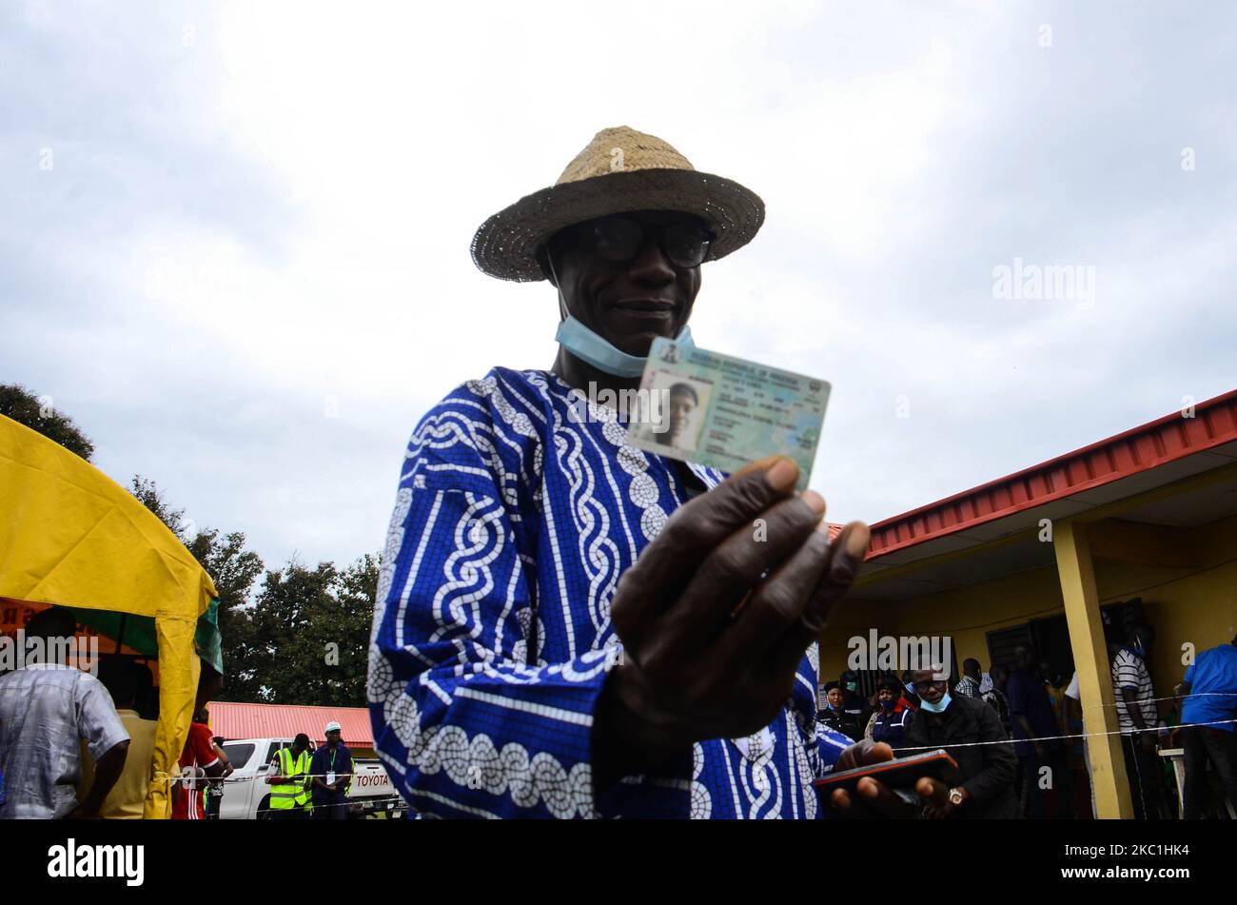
From the look of it, the eyeglasses near (638, 235) are 1.34 meters from the camera.
How much farther the woven straw hat near (609, 193) is than the smartphone near (895, 772) from the camera: 0.22 meters.
Relative to the camera, pixel (597, 212) sits at a depth of 1.39 meters.
Measured from the camera, the light blue face mask near (602, 346) is 1.29 meters away.
The z-distance from the camera to pixel (635, 732) is 0.88 meters.
The camera depth at pixel (703, 433) is 0.97 meters.
